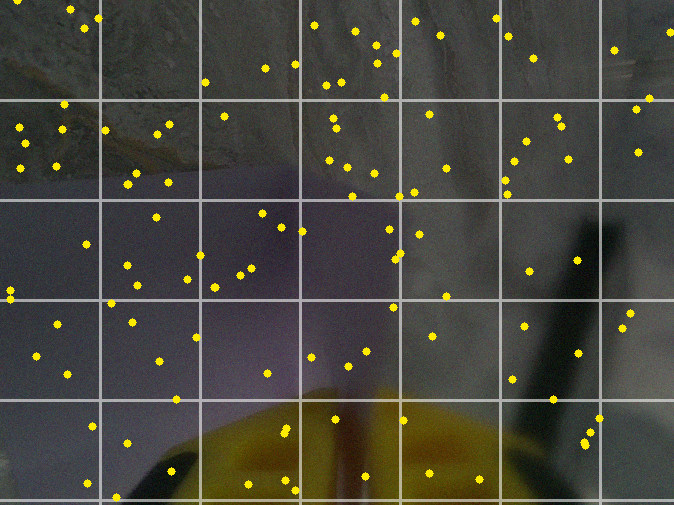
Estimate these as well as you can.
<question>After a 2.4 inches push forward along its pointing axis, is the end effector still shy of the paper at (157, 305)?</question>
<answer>no</answer>
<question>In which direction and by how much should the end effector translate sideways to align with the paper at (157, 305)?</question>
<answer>About 2.2 inches to the left, I think.</answer>
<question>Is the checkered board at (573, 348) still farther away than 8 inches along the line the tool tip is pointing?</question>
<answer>yes</answer>
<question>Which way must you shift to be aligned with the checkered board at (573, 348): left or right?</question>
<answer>Pretty sure it's right.</answer>
